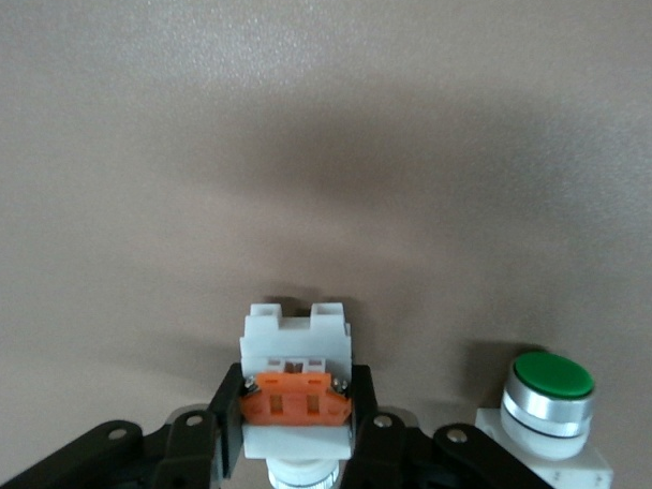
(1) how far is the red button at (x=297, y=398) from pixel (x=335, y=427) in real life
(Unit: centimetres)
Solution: ~1.7 cm
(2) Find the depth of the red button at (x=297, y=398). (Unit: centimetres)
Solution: ~13.6 cm
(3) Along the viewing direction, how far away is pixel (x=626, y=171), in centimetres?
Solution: ~13.6 cm
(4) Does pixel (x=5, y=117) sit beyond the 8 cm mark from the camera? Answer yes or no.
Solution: yes
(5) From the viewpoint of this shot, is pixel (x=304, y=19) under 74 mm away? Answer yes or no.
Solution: no
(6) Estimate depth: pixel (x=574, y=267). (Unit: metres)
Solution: ~0.147 m
